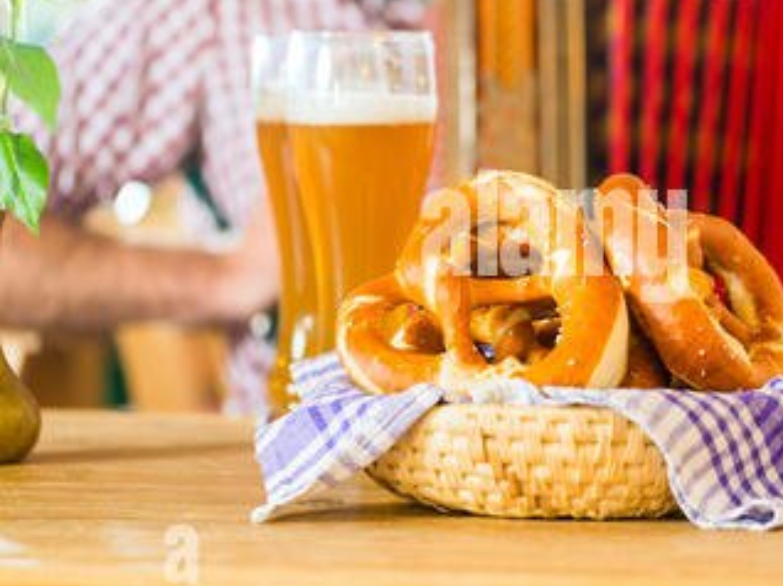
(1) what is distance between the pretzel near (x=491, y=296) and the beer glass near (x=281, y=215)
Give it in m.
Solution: They're about 0.37m apart.
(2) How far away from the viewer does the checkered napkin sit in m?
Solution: 1.38m.
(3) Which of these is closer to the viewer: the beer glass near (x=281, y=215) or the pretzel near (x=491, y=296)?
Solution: It's the pretzel.
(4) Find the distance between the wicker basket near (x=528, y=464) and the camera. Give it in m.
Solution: Depth: 1.39m.
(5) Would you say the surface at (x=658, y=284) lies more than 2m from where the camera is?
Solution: No.
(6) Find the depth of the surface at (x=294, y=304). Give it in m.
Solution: Close to 1.75m.
